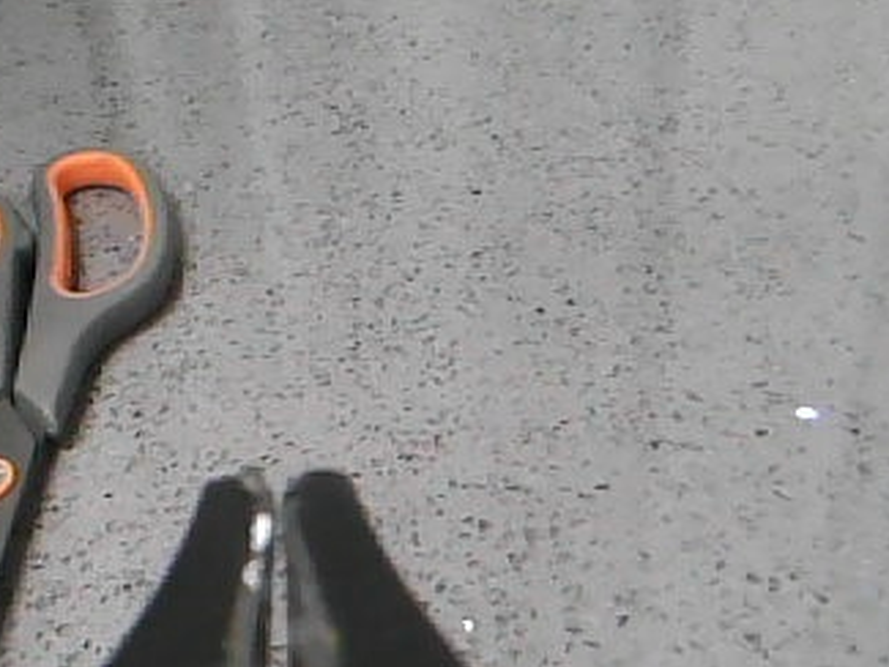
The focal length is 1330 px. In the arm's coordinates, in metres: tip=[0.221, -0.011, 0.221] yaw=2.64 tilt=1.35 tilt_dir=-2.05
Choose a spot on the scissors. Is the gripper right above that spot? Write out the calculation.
Scissors: at (25, 332)
Going straight down, the gripper lands: below the picture
Offset right in the picture: about -0.066 m
Offset up in the picture: about 0.156 m
Picture right, in the arm's axes = (cos(yaw), sin(yaw)) = (cos(2.64), sin(2.64)) = (-0.877, 0.481)
Picture up, in the arm's axes = (-sin(yaw), cos(yaw)) = (-0.481, -0.877)
Move = offset right * picture right + offset up * picture up = -0.066 * (-0.877, 0.481) + 0.156 * (-0.481, -0.877) = (-0.017, -0.169) m
Target = tip + move = (0.221, -0.011) + (-0.017, -0.169) = (0.204, -0.180) m
Length of the move = sqrt((-0.017)^2 + (-0.169)^2) = 0.170 m
Lined up (within 0.02 m)? 0.170 >= 0.02, so no
